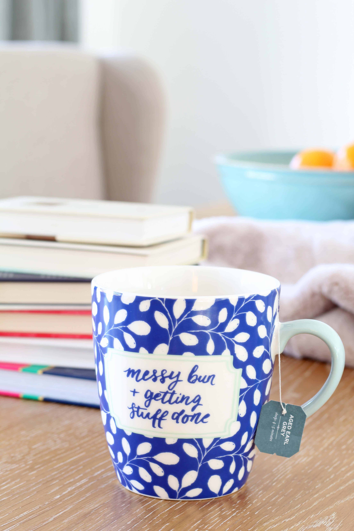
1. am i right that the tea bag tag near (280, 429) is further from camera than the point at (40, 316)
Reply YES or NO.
NO
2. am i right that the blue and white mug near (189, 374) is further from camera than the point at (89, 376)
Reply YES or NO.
NO
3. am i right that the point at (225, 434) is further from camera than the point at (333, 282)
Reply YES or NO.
NO
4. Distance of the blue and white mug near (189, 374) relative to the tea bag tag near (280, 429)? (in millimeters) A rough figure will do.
69 mm
